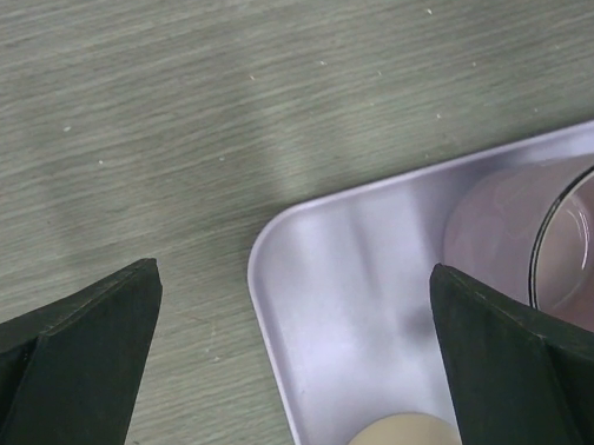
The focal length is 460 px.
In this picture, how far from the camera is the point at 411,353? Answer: approximately 24.1 cm
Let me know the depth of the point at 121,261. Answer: approximately 22.8 cm
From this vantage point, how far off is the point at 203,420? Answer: approximately 23.7 cm
